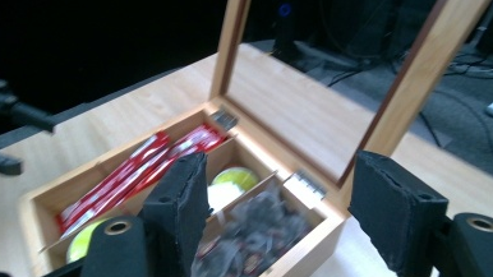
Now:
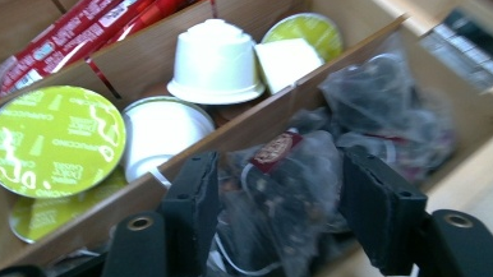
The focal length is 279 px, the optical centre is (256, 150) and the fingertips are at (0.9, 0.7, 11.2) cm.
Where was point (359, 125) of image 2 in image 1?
[256, 229]
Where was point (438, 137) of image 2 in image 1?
[300, 231]
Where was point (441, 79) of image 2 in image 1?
[296, 202]
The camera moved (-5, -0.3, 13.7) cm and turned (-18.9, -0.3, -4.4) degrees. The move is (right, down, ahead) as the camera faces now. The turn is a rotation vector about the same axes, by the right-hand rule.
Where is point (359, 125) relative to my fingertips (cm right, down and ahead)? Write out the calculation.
In image 1: (256, 229)
Lens distortion: small
Corrected for the turn = (256, 229) rotated by (18.9, 0.3, 4.4) degrees = (255, 135)
Disparity in x = 255 - 359 = -104 px
Pixels from centre = 255 - 256 = -1 px
Depth = (focal length * move right - pixels from centre * move ahead) / disparity = (279 * (-5) - (-1) * 13.7) / (-104) = (-1395 - (-13.7)) / (-104) = -1381.3 / (-104) = 13.3 cm
Right of the camera = (x - centre x) * depth / focal length = (359 - 256) * 13.3 / 279 = 4.9 cm
Down from the camera = (y - centre y) * depth / focal length = (125 - 150) * 13.3 / 279 = -1.2 cm
Offset = (right, down, depth) - fingertips = (4.9, -1.2, 13.3) - (0.9, 0.7, 11.2) = (4.0, -1.9, 2.1) cm
Between the fingers? no
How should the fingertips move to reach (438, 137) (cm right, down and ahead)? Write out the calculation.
In image 1: (300, 231)
Lens distortion: small
Corrected for the turn = (300, 231) rotated by (18.9, 0.3, 4.4) degrees = (297, 140)
Disparity in x = 297 - 438 = -141 px
Pixels from centre = 297 - 256 = 41 px
Depth = (focal length * move right - pixels from centre * move ahead) / disparity = (279 * (-5) - 41 * 13.7) / (-141) = (-1395 - 561.7) / (-141) = -1956.7 / (-141) = 13.9 cm
Right of the camera = (x - centre x) * depth / focal length = (438 - 256) * 13.9 / 279 = 9.1 cm
Down from the camera = (y - centre y) * depth / focal length = (137 - 150) * 13.9 / 279 = -0.6 cm
Offset = (right, down, depth) - fingertips = (9.1, -0.6, 13.9) - (0.9, 0.7, 11.2) = (8.2, -1.3, 2.7) cm
Between the fingers? no
